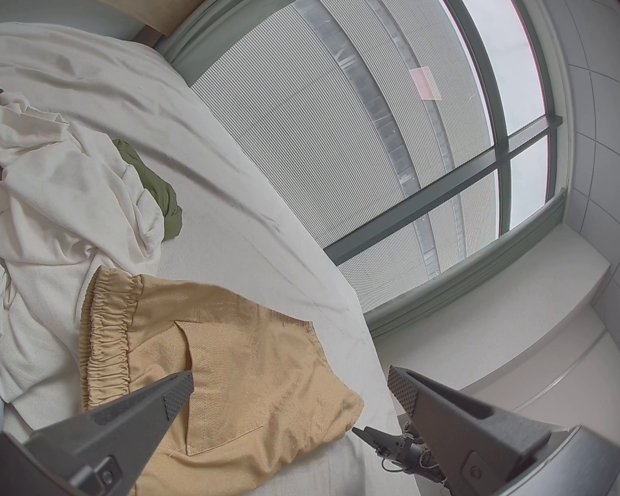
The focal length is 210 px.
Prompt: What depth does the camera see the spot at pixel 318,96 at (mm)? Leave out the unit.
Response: 982

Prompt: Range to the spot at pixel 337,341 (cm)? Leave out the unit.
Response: 63.4

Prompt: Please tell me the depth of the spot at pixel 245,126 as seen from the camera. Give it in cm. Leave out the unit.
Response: 98.7

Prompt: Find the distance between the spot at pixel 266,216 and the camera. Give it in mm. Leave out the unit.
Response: 673

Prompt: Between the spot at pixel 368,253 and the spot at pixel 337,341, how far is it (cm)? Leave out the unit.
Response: 97.6

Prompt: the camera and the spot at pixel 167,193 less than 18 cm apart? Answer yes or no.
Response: no

